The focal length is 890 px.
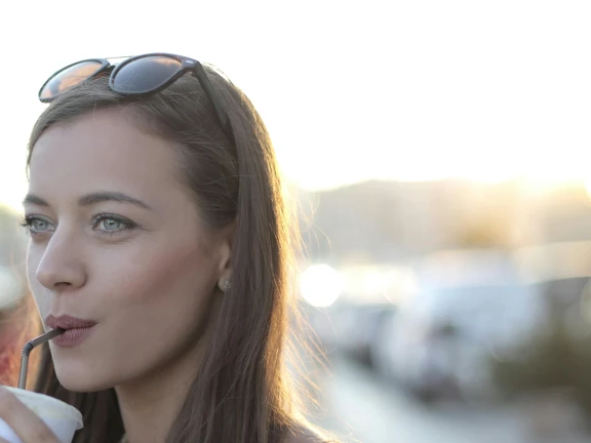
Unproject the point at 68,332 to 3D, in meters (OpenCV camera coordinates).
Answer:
(-0.54, 0.26, 2.11)

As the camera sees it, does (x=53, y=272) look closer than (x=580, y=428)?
Yes

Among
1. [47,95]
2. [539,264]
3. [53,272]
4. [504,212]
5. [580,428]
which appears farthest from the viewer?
[504,212]

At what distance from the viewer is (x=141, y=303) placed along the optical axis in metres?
2.10

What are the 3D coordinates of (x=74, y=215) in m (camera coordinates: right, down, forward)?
(-0.52, -0.01, 2.12)

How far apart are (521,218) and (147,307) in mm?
40812

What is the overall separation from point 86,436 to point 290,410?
0.64 meters

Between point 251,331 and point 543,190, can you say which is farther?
point 543,190

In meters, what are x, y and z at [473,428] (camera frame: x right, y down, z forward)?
(2.17, 2.52, 10.89)

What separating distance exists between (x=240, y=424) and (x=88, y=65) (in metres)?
1.05

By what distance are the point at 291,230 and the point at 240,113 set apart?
1.42 ft

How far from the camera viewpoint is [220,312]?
2.23 m

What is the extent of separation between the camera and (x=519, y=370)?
10972 mm

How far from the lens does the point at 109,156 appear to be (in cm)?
214

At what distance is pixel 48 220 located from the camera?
221cm

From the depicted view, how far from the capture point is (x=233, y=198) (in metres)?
2.31

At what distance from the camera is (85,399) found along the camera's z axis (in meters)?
2.64

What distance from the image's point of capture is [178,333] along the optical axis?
7.16ft

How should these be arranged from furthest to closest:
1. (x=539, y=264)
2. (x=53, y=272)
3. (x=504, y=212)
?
(x=504, y=212), (x=539, y=264), (x=53, y=272)

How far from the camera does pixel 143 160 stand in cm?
216

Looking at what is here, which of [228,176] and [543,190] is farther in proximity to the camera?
[543,190]

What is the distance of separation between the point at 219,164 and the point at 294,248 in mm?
533

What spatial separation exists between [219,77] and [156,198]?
0.44 m
